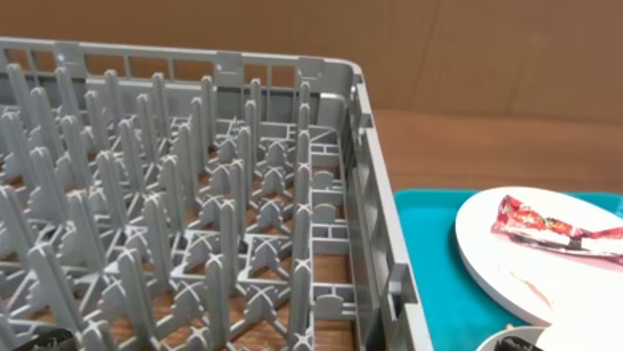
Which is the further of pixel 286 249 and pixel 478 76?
pixel 478 76

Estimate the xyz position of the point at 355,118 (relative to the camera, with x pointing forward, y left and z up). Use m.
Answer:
(0.438, -0.043, 0.056)

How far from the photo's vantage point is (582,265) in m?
0.402

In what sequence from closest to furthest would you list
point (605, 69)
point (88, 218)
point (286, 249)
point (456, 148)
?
point (88, 218) → point (286, 249) → point (456, 148) → point (605, 69)

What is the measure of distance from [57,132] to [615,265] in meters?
0.563

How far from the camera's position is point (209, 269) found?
0.249 meters

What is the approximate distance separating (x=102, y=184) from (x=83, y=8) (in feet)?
1.108

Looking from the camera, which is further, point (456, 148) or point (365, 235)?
point (456, 148)

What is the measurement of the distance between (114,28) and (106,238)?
13.34 inches

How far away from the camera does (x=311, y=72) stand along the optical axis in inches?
20.06

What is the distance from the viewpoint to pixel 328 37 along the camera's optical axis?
58.6cm

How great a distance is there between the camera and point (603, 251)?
1.290 feet

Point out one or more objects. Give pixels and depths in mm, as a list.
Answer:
- plate (551, 279): 382 mm
- wrapper (578, 234): 418 mm

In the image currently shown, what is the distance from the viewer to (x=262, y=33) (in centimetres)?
58.1

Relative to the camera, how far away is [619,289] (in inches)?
14.95

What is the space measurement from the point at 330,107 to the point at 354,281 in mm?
243

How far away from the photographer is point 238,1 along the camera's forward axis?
1.827ft

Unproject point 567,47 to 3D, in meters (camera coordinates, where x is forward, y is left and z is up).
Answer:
(0.605, -0.342, 0.171)
